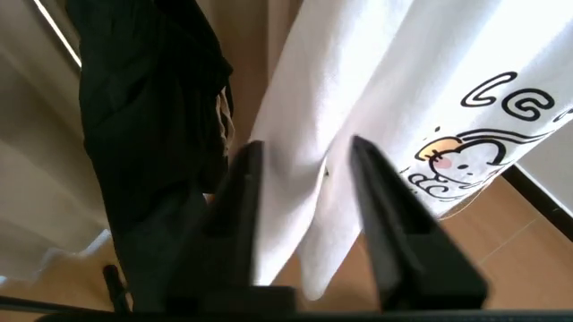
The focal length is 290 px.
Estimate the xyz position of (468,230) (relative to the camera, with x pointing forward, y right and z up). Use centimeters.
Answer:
(125.3, 80.2, -30.4)

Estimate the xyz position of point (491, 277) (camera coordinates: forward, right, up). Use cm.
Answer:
(114.3, 82.6, -46.7)

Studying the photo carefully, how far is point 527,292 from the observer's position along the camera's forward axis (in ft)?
3.664

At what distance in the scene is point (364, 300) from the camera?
3.618 ft

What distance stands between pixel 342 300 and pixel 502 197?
905 mm

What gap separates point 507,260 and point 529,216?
264 millimetres

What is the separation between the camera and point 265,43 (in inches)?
31.35

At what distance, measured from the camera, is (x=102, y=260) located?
116.8 centimetres

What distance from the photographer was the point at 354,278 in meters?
1.147

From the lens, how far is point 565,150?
113.3cm

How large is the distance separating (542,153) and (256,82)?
48.36 inches

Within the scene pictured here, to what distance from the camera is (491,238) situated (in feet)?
4.044

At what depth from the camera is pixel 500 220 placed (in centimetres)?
127.6

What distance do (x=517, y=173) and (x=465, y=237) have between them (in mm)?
410

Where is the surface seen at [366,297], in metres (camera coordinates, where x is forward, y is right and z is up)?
(1.107, 0.316, -0.525)

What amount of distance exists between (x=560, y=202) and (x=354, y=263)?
91.0cm

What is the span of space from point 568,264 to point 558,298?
16.2 cm

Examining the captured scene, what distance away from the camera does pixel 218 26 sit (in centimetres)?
67.8
